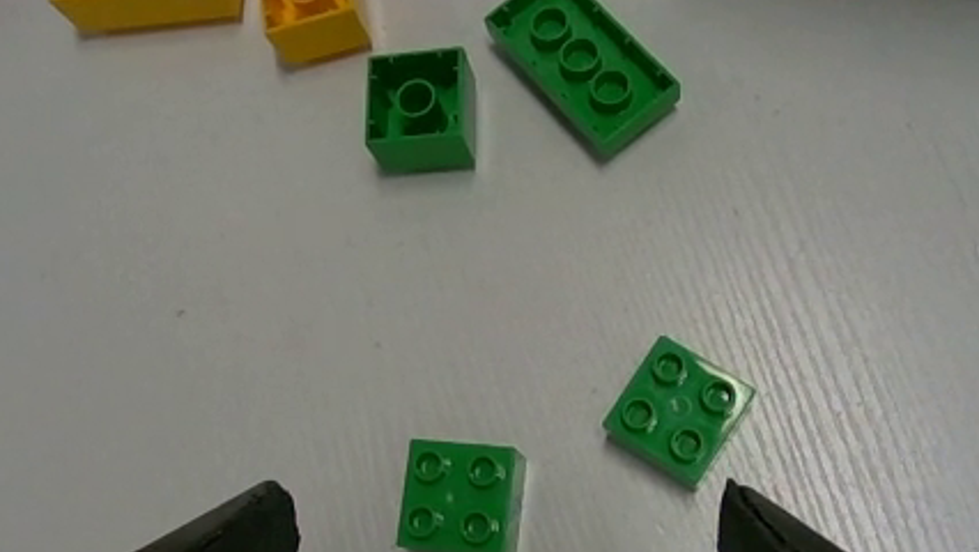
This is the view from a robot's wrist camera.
**Question:** With y measured upward from the image's bottom edge, is the y of the small green brick at 421,93 less than the y of the square green brick at 463,486?
A: no
B: yes
**Answer:** A

**Question:** Which of the small green brick at 421,93 or the square green brick at 463,486 survives longer if the picture is cropped downward from its top?
A: the square green brick
B: the small green brick
**Answer:** A

